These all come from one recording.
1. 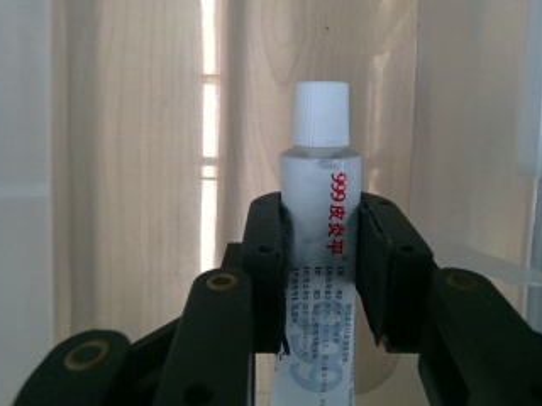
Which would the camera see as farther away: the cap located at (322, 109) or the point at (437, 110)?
the point at (437, 110)

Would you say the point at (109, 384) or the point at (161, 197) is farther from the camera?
the point at (161, 197)

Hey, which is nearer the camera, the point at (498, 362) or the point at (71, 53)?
the point at (498, 362)

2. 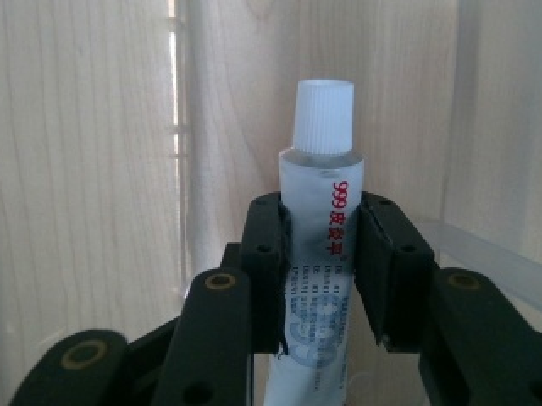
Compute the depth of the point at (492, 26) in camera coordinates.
approximately 12.6 cm

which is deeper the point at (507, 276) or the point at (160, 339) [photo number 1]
the point at (507, 276)

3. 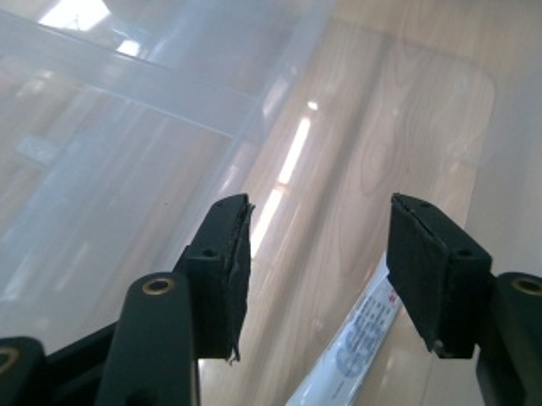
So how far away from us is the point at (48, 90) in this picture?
approximately 28.3 cm

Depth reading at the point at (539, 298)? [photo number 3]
approximately 6.4 cm

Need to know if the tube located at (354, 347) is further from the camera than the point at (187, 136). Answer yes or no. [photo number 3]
no

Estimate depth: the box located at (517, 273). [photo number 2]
approximately 14.2 cm

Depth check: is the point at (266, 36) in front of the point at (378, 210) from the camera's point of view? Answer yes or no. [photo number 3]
no

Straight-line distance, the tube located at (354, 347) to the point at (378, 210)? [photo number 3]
approximately 8.6 cm

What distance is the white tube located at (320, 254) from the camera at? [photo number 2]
approximately 9.3 cm

